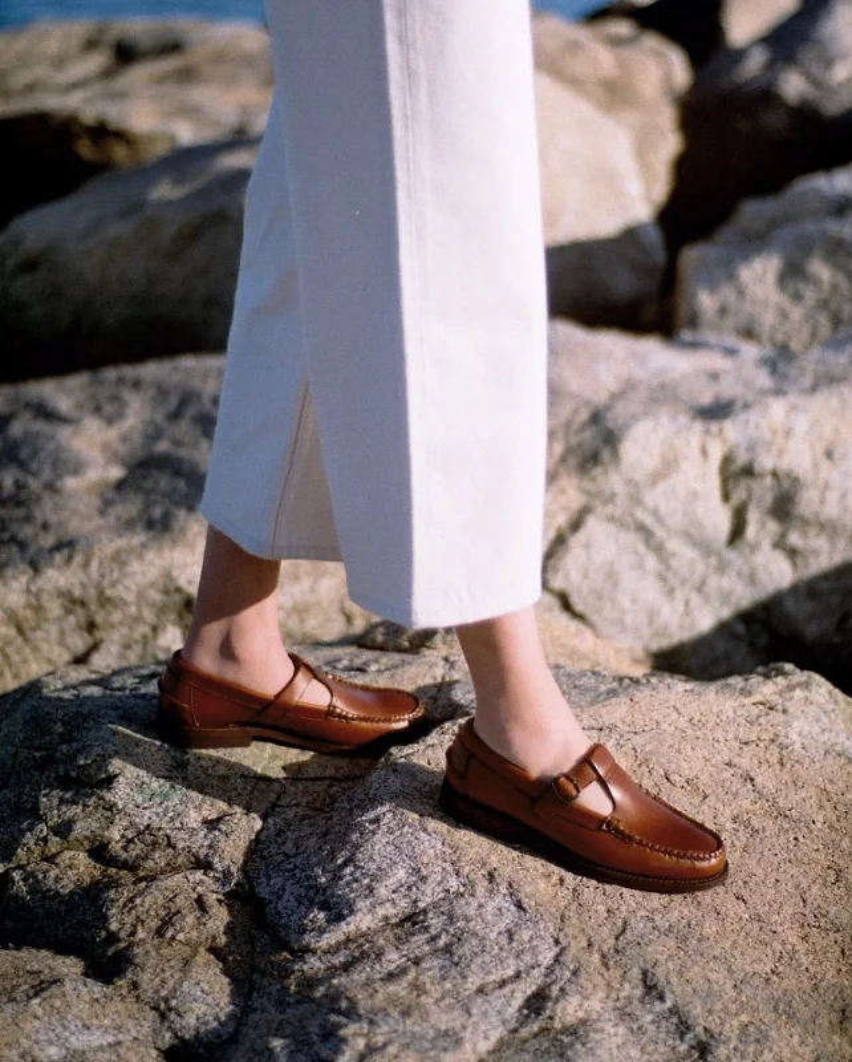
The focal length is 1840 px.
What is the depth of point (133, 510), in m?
2.038
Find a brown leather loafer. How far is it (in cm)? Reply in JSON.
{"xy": [576, 826], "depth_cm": 144.9}
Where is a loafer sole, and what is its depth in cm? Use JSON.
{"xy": [559, 851], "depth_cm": 146.5}
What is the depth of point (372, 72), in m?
1.312
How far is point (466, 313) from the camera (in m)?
1.347
